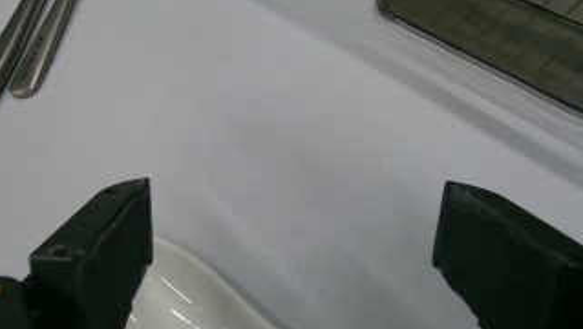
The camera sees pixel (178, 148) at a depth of 15.4 cm.
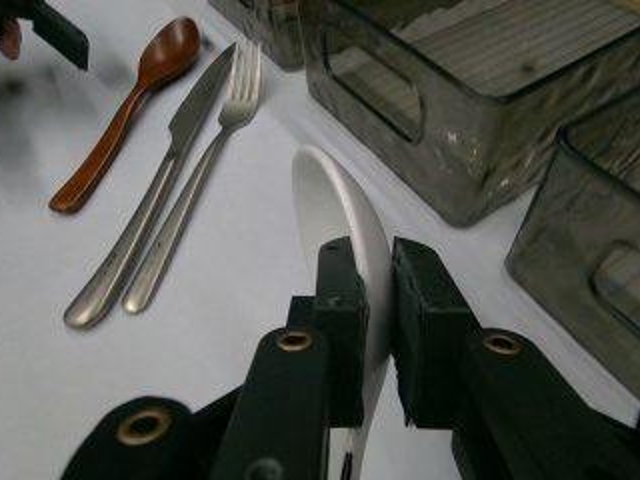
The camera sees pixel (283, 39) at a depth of 29.1 cm.
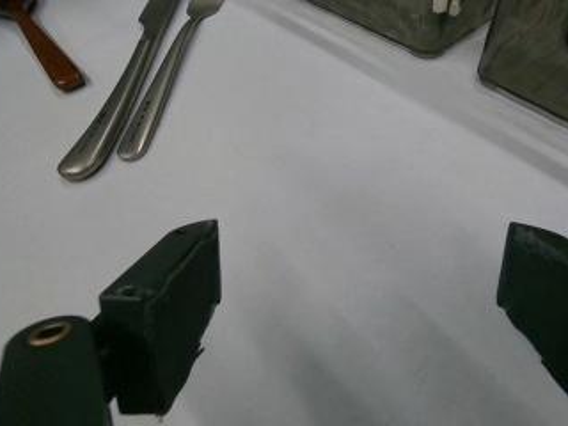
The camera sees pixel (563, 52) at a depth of 14.2 cm.
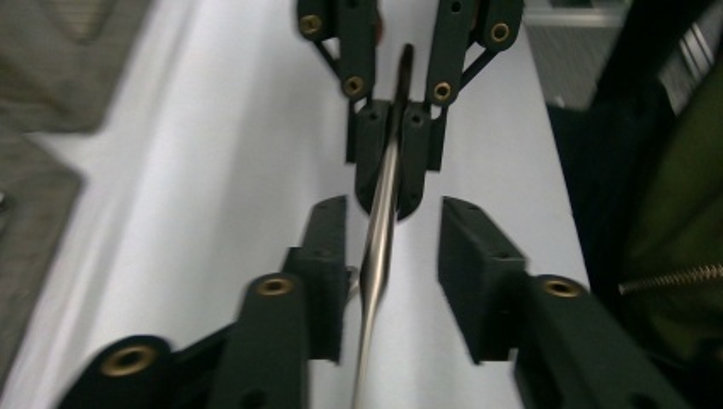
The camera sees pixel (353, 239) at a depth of 18.4 cm.
